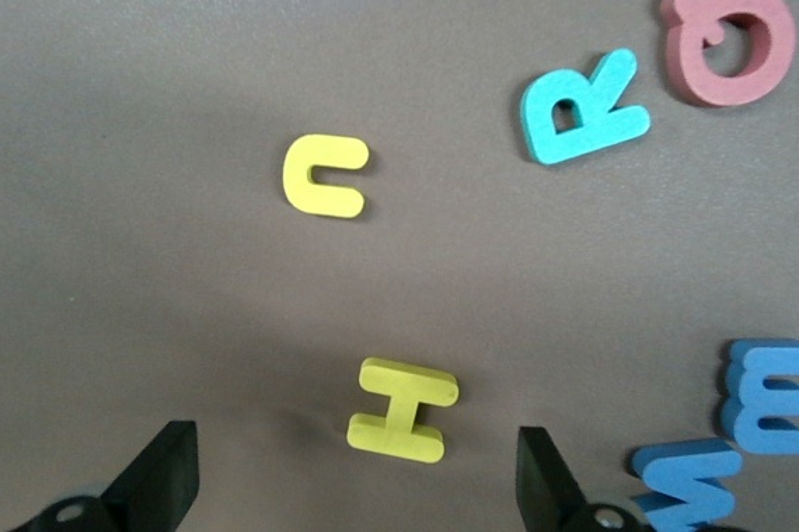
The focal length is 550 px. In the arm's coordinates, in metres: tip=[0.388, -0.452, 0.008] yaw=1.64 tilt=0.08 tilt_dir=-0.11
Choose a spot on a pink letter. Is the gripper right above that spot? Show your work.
Pink letter: at (754, 9)
Going straight down, the gripper lands at: (361, 433)
Offset right in the image ≈ 0.113 m
Offset up in the image ≈ 0.126 m
Image right, in the arm's axes = (cos(yaw), sin(yaw)) = (cos(1.64), sin(1.64)) = (-0.069, 0.998)
Image up, in the arm's axes = (-sin(yaw), cos(yaw)) = (-0.998, -0.069)
Move = offset right * image right + offset up * image up = 0.113 * (-0.069, 0.998) + 0.126 * (-0.998, -0.069) = (-0.134, 0.104) m
Goal = tip + move = (0.388, -0.452) + (-0.134, 0.104) = (0.254, -0.348) m
Length of the move = sqrt((-0.134)^2 + 0.104^2) = 0.170 m
Lined up (within 0.02 m)? 0.170 >= 0.02, so no
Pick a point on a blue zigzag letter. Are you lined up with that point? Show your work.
Blue zigzag letter: at (679, 471)
Going straight down, the gripper lands at: (361, 433)
Offset right in the image ≈ 0.102 m
Offset up in the image ≈ -0.014 m
Image right, in the arm's axes = (cos(yaw), sin(yaw)) = (cos(1.64), sin(1.64)) = (-0.069, 0.998)
Image up, in the arm's axes = (-sin(yaw), cos(yaw)) = (-0.998, -0.069)
Move = offset right * image right + offset up * image up = 0.102 * (-0.069, 0.998) + (-0.014) * (-0.998, -0.069) = (0.007, 0.103) m
Goal = tip + move = (0.388, -0.452) + (0.007, 0.103) = (0.395, -0.349) m
Length of the move = sqrt(0.007^2 + 0.103^2) = 0.103 m
Lined up (within 0.02 m)? 0.103 >= 0.02, so no
